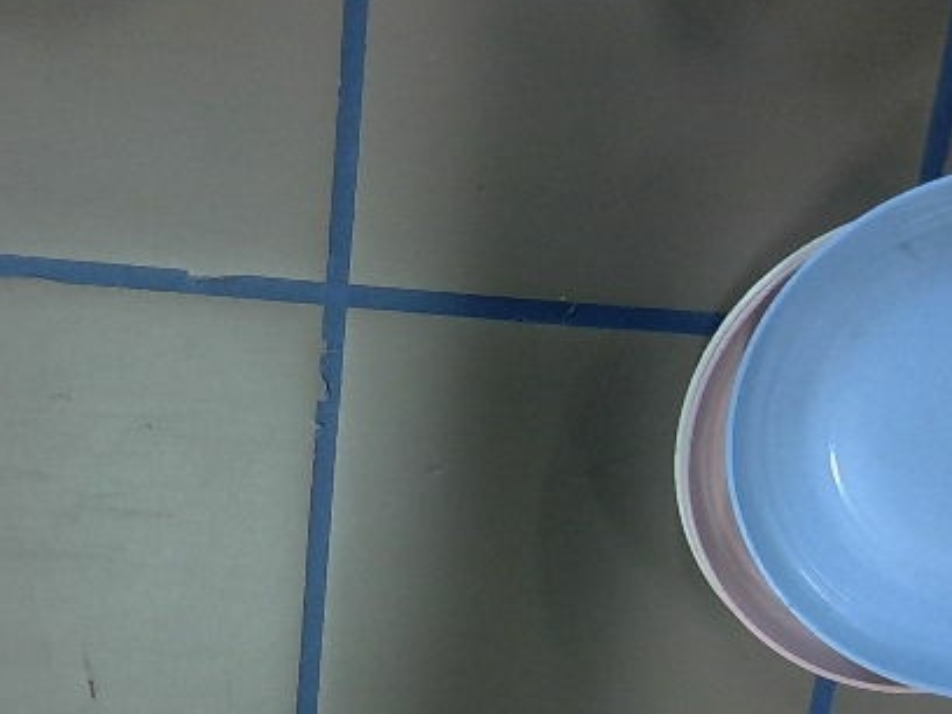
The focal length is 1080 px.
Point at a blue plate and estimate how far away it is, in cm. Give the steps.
Pixel: (925, 432)
Opposite edges: (924, 185), (924, 689)
Apparent span = 689 - 185 = 504 px
True span ≈ 20.1 cm
Distance from the camera = focal length · true span / apparent span = 1080 · 20.1 / 504 = 43.1 cm
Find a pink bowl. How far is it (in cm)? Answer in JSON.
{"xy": [708, 514], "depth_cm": 45.8}
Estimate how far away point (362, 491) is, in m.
0.488
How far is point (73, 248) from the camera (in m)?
0.464
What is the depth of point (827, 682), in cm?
50.7
